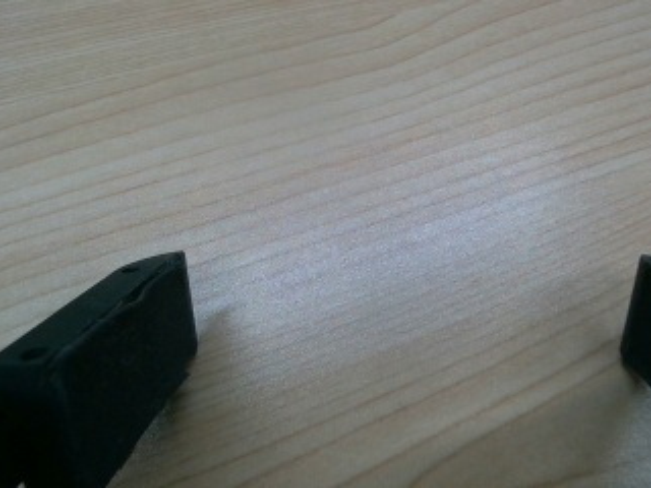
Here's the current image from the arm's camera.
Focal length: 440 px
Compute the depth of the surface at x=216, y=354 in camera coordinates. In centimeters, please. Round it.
Roughly 10 cm from the viewpoint.

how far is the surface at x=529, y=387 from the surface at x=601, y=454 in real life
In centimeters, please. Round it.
Looks like 2 cm.

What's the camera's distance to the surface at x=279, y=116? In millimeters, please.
Somewhere near 128 mm.

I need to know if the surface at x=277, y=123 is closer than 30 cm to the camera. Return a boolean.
True

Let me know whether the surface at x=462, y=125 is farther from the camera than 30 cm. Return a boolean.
False

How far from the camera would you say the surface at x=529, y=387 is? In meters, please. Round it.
The surface at x=529, y=387 sits about 0.09 m away.

